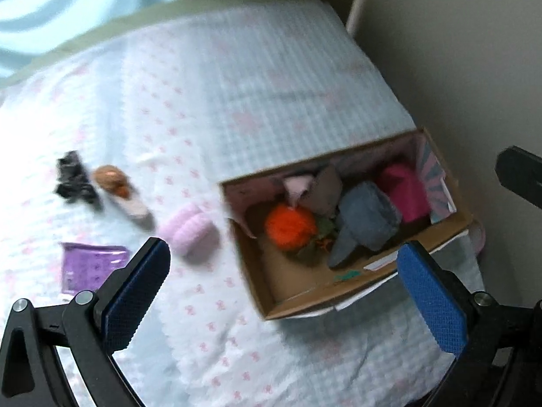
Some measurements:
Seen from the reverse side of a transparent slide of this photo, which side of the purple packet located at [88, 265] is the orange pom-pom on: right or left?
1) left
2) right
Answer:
1
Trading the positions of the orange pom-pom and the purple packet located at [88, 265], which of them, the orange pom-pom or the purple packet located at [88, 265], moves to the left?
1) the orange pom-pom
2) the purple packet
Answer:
1
